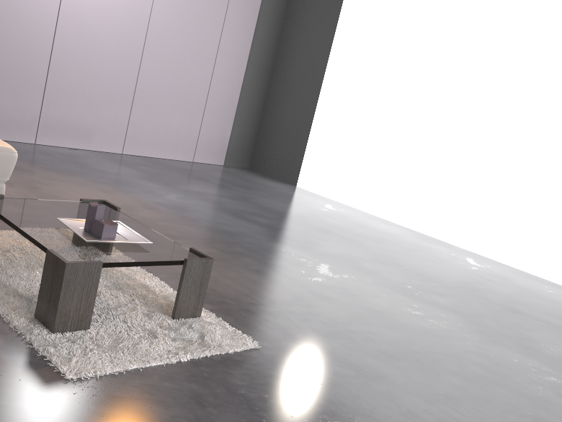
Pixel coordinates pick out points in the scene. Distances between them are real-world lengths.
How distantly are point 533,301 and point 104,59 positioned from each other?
456cm

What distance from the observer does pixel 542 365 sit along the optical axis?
337 centimetres

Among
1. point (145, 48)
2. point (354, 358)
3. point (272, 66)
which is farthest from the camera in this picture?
point (272, 66)

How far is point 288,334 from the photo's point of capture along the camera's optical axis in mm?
2890

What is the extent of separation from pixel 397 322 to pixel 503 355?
0.56 metres

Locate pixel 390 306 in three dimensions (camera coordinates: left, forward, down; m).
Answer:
(-0.64, 3.74, 0.55)

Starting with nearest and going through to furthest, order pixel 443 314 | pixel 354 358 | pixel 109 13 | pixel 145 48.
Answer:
pixel 354 358 → pixel 443 314 → pixel 109 13 → pixel 145 48

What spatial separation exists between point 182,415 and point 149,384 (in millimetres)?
194

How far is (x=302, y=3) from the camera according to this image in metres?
7.83

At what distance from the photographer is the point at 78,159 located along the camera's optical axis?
19.4 feet

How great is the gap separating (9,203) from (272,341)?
1325 millimetres

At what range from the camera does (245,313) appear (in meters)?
3.01

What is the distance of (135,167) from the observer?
6244mm

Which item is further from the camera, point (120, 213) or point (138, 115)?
point (138, 115)

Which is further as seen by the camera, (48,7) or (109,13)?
(109,13)

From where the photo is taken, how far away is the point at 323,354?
9.06 feet

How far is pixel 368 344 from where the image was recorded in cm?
302

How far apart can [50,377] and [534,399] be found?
2067 mm

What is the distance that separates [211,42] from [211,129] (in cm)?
103

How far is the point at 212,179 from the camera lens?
673cm

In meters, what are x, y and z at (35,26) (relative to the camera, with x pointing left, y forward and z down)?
(2.27, 5.80, -1.70)

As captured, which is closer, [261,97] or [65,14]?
[65,14]

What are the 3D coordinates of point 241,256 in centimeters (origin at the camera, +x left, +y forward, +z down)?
(25, 399, 28)
